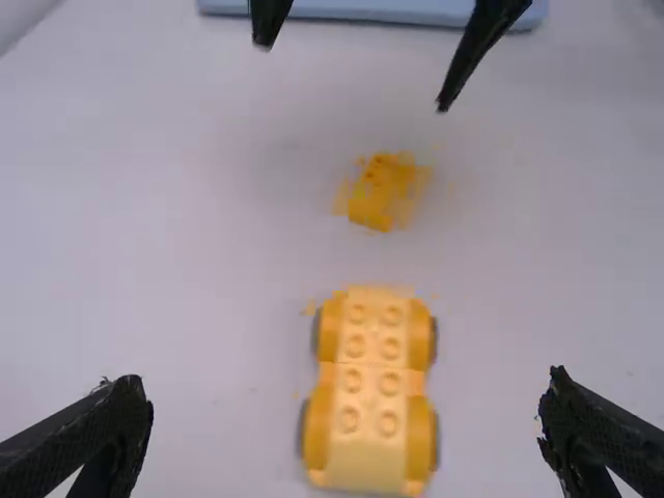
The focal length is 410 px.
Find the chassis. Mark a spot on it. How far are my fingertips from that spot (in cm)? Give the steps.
Where the fingertips would meet: at (342, 399), depth ≈ 9.5 cm
Chassis: at (372, 399), depth ≈ 16.9 cm
Forward = object depth - fingertip depth = 16.9 - 9.5 = 7.4 cm
Right of the fingertips ≈ 1.3 cm
Down from the fingertips ≈ 2.7 cm
Distance = √(forward² + right² + down²) = √(7.4² + 1.3² + 2.7²) = 8.0 cm
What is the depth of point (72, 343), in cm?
23.1
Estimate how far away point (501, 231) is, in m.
0.265
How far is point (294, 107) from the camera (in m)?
0.349
